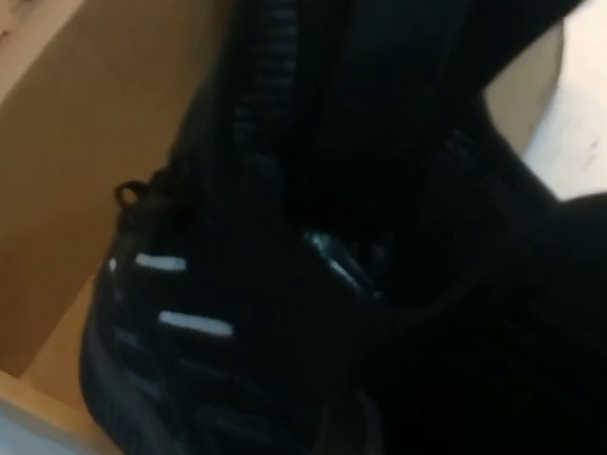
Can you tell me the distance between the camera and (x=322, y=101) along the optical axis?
0.159m

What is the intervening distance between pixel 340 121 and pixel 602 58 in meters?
0.385

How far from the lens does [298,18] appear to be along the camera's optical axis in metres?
0.154

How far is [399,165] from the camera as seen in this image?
167 mm

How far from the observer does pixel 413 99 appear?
0.155 metres

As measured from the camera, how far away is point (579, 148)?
0.472 meters

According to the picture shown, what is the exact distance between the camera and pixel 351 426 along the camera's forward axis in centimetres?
9.8

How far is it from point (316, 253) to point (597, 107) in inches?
13.94

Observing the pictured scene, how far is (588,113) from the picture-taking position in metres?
0.483

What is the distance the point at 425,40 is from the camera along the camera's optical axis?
0.147 metres

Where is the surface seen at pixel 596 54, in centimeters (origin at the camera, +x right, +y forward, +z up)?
(16.7, 50.4, 9.9)

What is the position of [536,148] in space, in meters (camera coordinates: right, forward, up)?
(0.128, 0.479, 0.043)

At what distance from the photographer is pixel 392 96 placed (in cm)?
15.6

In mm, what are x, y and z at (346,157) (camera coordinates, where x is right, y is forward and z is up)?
(8, 167, 13)
